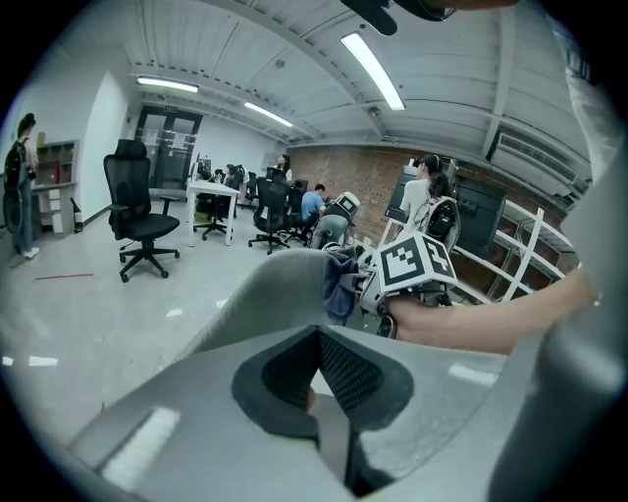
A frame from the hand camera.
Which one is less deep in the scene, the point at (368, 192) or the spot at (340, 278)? The closer one is the spot at (340, 278).
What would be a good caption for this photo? A fisheye view from a gripper in a bright office workspace with people working in the background.
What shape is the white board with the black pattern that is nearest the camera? It is roughly square, with flat sides.
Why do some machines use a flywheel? A flywheel stores rotational energy and helps keep the machine's speed steady.
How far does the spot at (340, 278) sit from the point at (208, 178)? Close to 3.02 m.
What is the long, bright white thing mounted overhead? It is a ceiling light.
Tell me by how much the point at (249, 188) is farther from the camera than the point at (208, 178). I'd say 1.95 m.
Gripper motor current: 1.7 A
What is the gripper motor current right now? 1.7 A
